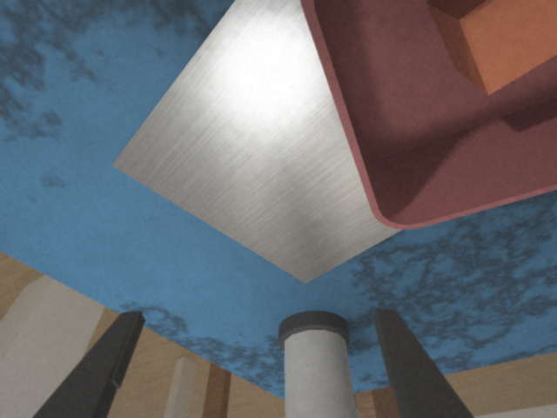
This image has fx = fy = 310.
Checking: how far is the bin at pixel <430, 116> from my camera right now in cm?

The distance between the camera and the bin at pixel <430, 116> comes out to 20.7 cm.

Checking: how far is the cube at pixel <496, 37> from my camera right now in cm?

The distance between the camera and the cube at pixel <496, 37> comes out to 13.7 cm.

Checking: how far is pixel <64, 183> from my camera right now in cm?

The distance between the camera and pixel <64, 183> comes out to 25.0 cm.

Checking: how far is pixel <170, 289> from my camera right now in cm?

The distance between the camera and pixel <170, 289> comes out to 34.9 cm.

